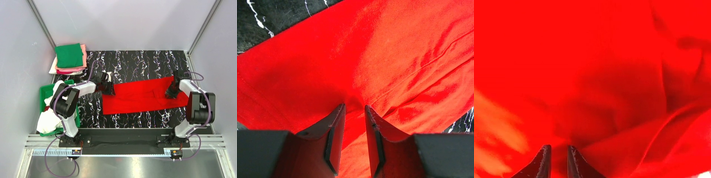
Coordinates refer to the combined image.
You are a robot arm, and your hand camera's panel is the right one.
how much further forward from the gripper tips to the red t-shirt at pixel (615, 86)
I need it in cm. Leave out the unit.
1.8
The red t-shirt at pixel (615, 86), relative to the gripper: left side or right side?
right
